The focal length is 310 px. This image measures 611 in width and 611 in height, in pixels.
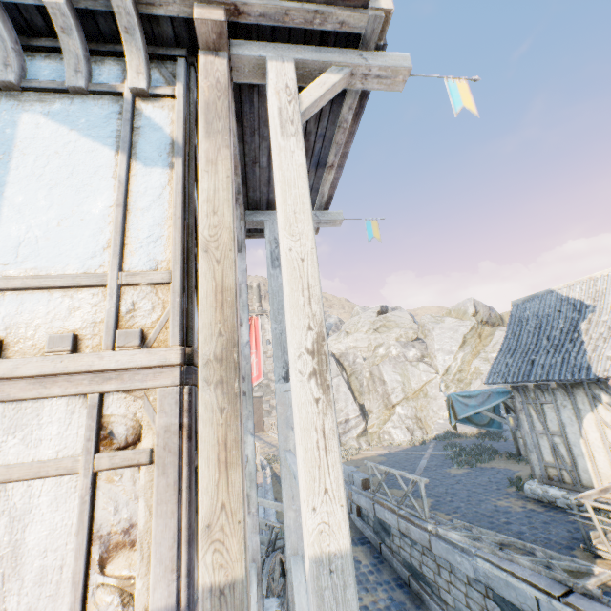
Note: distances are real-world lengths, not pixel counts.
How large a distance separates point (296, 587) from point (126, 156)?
16.5 feet

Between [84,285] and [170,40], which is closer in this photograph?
[84,285]

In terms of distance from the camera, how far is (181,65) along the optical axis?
2.85 m

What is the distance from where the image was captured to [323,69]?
2.99 m

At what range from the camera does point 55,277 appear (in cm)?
214

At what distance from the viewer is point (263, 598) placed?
4227 millimetres

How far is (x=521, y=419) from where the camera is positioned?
9.96 m

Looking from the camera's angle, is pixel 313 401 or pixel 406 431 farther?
pixel 406 431

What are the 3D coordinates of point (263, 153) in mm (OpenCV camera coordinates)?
(-575, -2109, 4230)

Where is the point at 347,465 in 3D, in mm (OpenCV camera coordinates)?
(2143, 8252, 15766)

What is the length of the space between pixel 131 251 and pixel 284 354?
114 inches

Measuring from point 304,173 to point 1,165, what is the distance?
235 cm

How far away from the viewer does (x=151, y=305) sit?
2209 millimetres

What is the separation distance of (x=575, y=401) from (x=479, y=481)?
4826 mm

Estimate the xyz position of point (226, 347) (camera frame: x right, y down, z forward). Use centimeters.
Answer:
(-52, 27, 201)

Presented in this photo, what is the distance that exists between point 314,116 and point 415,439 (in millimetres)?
21185

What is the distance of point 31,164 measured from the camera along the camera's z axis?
7.88 ft

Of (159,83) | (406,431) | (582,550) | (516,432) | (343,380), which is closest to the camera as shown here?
(159,83)

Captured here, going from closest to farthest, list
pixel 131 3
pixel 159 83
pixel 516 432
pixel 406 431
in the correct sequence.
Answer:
pixel 131 3, pixel 159 83, pixel 516 432, pixel 406 431

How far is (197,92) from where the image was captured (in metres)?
3.20

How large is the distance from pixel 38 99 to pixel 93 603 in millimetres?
3668

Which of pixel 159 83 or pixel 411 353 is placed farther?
pixel 411 353

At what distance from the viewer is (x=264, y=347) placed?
37250mm
